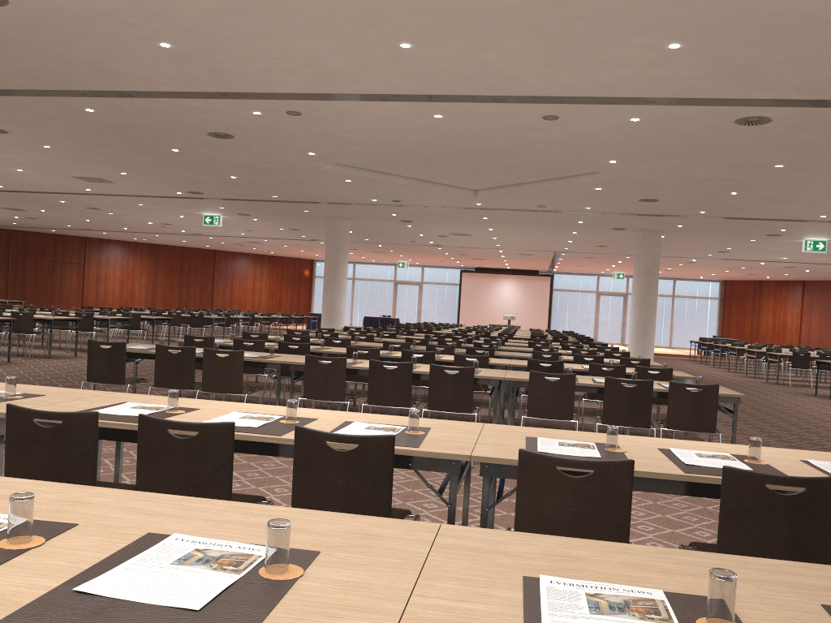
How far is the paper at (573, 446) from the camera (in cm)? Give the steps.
Opposite edges: (537, 444), (598, 451)
True span ≈ 29.5 cm
Span in pixels = √((598 - 537)² + (451 - 444)²) = 61 px
Focal length ≈ 720 px
Distance = focal length × true span / span in pixels = 720 × 29.5 / 61 = 348.2 cm
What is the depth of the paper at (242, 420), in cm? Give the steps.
Opposite edges: (204, 422), (281, 417)
True span ≈ 39.9 cm
Span in pixels = √((281 - 204)² + (422 - 417)²) = 77 px
Distance = focal length × true span / span in pixels = 720 × 39.9 / 77 = 373.1 cm
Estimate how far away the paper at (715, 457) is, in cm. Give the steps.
Opposite edges: (669, 448), (751, 468)
True span ≈ 39.4 cm
Span in pixels = √((751 - 669)² + (468 - 448)²) = 84 px
Distance = focal length × true span / span in pixels = 720 × 39.4 / 84 = 337.7 cm
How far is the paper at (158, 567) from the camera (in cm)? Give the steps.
Opposite edges: (73, 590), (265, 547)
True span ≈ 44.8 cm
Span in pixels = √((265 - 73)² + (590 - 547)²) = 197 px
Distance = focal length × true span / span in pixels = 720 × 44.8 / 197 = 163.7 cm
